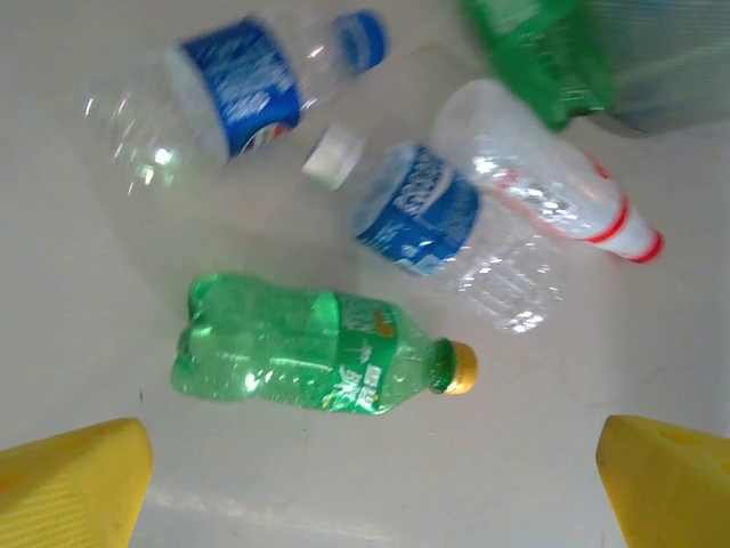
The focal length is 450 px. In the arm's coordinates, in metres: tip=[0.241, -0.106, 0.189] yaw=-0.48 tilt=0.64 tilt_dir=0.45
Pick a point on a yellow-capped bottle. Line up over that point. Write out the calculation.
Yellow-capped bottle: at (314, 360)
Where the gripper would land: (266, 366)
Offset right in the image: about 0.021 m
Offset up in the image: about 0.002 m
Image right, in the arm's axes = (cos(yaw), sin(yaw)) = (cos(-0.48), sin(-0.48)) = (0.887, -0.462)
Image up, in the arm's axes = (-sin(yaw), cos(yaw)) = (0.462, 0.887)
Move = offset right * image right + offset up * image up = 0.021 * (0.887, -0.462) + 0.002 * (0.462, 0.887) = (0.020, -0.008) m
Target = tip + move = (0.241, -0.106) + (0.020, -0.008) = (0.261, -0.114) m
Distance to move = sqrt(0.020^2 + (-0.008)^2) = 0.022 m
Lined up to begin with (within 0.02 m)? 0.022 >= 0.02, so no
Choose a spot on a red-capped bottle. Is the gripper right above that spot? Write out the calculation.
Red-capped bottle: at (548, 194)
Where the gripper would land: (266, 366)
Offset right in the image: about 0.170 m
Offset up in the image: about 0.090 m
Image right, in the arm's axes = (cos(yaw), sin(yaw)) = (cos(-0.48), sin(-0.48)) = (0.887, -0.462)
Image up, in the arm's axes = (-sin(yaw), cos(yaw)) = (0.462, 0.887)
Move = offset right * image right + offset up * image up = 0.170 * (0.887, -0.462) + 0.090 * (0.462, 0.887) = (0.192, 0.001) m
Target = tip + move = (0.241, -0.106) + (0.192, 0.001) = (0.433, -0.105) m
Distance to move = sqrt(0.192^2 + 0.001^2) = 0.192 m
Lined up (within 0.02 m)? 0.192 >= 0.02, so no
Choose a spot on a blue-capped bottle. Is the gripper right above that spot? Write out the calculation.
Blue-capped bottle: at (234, 93)
Where the gripper would land: (266, 366)
Offset right in the image: about -0.015 m
Offset up in the image: about 0.120 m
Image right, in the arm's axes = (cos(yaw), sin(yaw)) = (cos(-0.48), sin(-0.48)) = (0.887, -0.462)
Image up, in the arm's axes = (-sin(yaw), cos(yaw)) = (0.462, 0.887)
Move = offset right * image right + offset up * image up = -0.015 * (0.887, -0.462) + 0.120 * (0.462, 0.887) = (0.042, 0.113) m
Target = tip + move = (0.241, -0.106) + (0.042, 0.113) = (0.283, 0.007) m
Distance to move = sqrt(0.042^2 + 0.113^2) = 0.121 m
Lined up (within 0.02 m)? 0.121 >= 0.02, so no
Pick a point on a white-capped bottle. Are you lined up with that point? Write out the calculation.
White-capped bottle: at (428, 223)
Where the gripper would land: (266, 366)
Offset right in the image: about 0.078 m
Offset up in the image: about 0.067 m
Image right, in the arm's axes = (cos(yaw), sin(yaw)) = (cos(-0.48), sin(-0.48)) = (0.887, -0.462)
Image up, in the arm's axes = (-sin(yaw), cos(yaw)) = (0.462, 0.887)
Move = offset right * image right + offset up * image up = 0.078 * (0.887, -0.462) + 0.067 * (0.462, 0.887) = (0.100, 0.023) m
Target = tip + move = (0.241, -0.106) + (0.100, 0.023) = (0.341, -0.083) m
Distance to move = sqrt(0.100^2 + 0.023^2) = 0.103 m
Lined up (within 0.02 m)? 0.103 >= 0.02, so no
